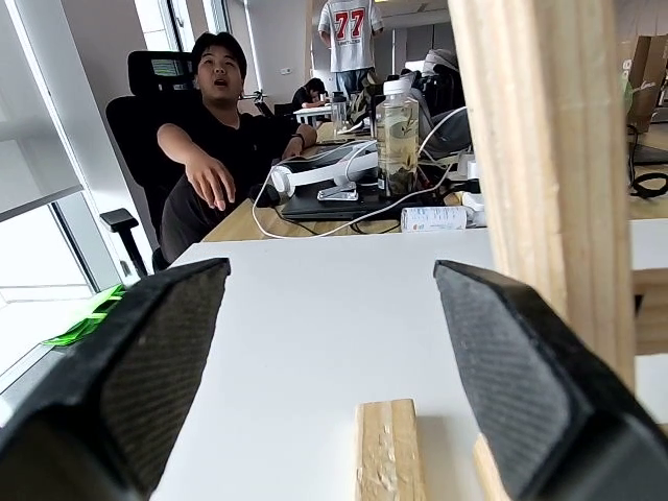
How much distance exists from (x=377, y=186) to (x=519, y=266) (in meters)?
0.566

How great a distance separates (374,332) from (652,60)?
1.264m

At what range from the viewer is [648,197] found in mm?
531

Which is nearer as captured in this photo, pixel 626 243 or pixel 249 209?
pixel 626 243

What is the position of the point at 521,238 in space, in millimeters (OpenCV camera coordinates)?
(50, -5, 83)

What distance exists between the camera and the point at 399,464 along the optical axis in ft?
0.539

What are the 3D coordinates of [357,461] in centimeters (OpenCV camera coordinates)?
(1.4, 10.8, 16.9)

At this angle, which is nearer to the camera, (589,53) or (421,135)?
(589,53)

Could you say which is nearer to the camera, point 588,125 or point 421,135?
point 588,125

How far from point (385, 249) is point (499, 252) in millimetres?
359

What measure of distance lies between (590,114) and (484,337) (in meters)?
0.051

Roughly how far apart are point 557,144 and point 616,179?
0.050ft

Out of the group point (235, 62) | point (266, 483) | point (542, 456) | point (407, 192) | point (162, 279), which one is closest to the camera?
point (542, 456)

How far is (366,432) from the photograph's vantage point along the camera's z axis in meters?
0.181

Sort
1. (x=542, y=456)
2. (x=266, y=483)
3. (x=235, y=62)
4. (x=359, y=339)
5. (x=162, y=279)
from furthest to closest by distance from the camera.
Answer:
1. (x=235, y=62)
2. (x=359, y=339)
3. (x=266, y=483)
4. (x=162, y=279)
5. (x=542, y=456)

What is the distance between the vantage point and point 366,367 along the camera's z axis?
26.3cm

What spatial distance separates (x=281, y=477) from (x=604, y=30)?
0.238 meters

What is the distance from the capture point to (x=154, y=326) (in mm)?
62

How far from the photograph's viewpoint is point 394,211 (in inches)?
21.77

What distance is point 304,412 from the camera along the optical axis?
0.232m

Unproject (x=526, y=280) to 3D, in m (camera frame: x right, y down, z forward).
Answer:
(0.053, 0.006, 0.086)

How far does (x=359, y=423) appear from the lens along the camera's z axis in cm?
18.6

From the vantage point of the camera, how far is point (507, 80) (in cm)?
7.2
